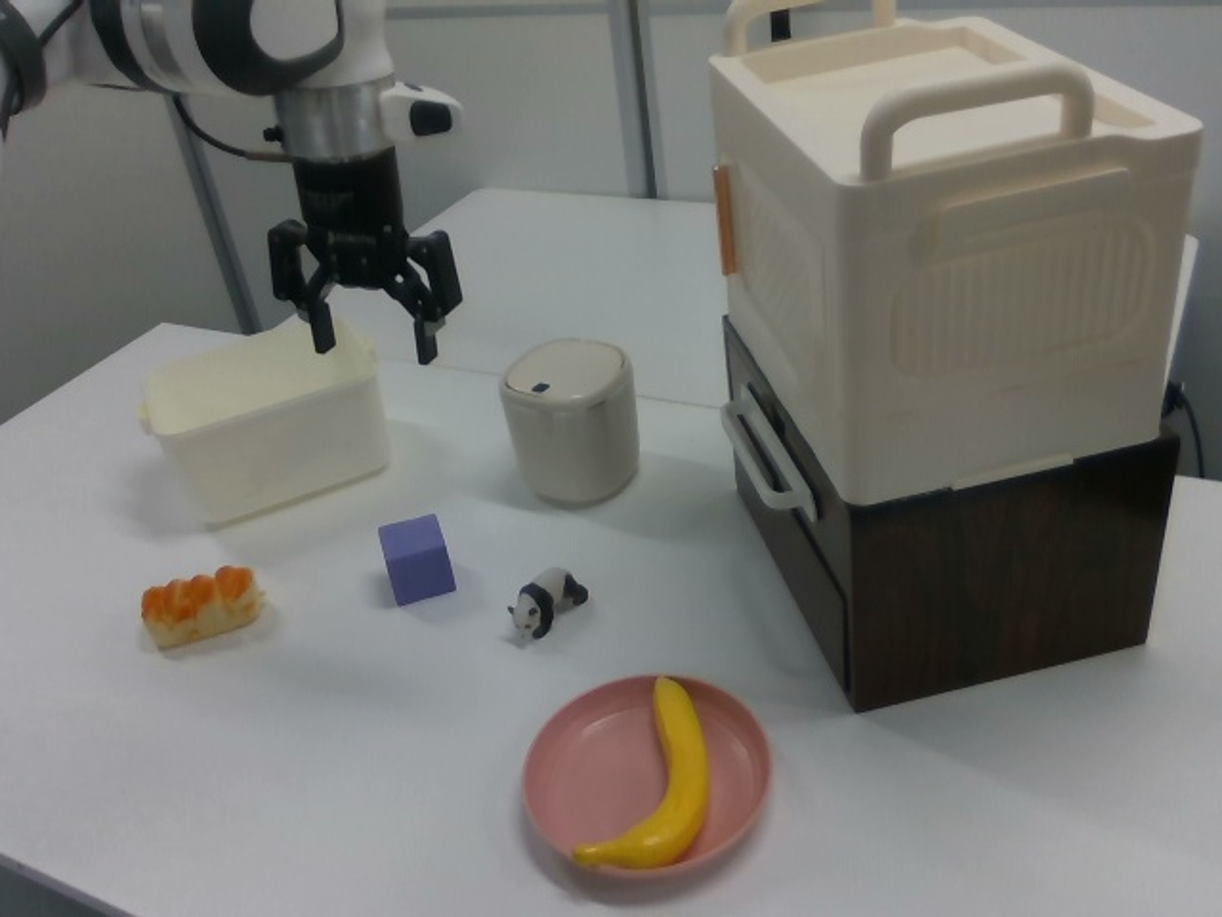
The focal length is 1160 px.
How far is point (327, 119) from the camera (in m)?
0.797
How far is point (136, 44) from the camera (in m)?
0.716
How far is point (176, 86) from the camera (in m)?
0.739
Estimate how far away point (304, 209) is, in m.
0.850
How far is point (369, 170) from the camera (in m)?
0.829
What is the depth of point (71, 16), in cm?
72.5
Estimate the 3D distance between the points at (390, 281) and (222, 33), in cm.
22.9
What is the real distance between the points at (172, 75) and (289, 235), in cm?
18.6
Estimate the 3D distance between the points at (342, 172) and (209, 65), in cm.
13.8
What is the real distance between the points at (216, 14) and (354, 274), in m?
0.239
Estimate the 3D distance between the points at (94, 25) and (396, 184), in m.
0.222
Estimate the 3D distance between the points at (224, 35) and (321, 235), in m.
0.208
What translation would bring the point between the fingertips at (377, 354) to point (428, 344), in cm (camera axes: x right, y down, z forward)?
4.6, -0.5, -2.8
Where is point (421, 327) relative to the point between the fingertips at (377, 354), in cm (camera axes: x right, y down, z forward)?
4.2, -1.7, -3.8
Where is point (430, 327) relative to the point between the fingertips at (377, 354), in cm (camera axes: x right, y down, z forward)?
4.9, -1.7, -3.7
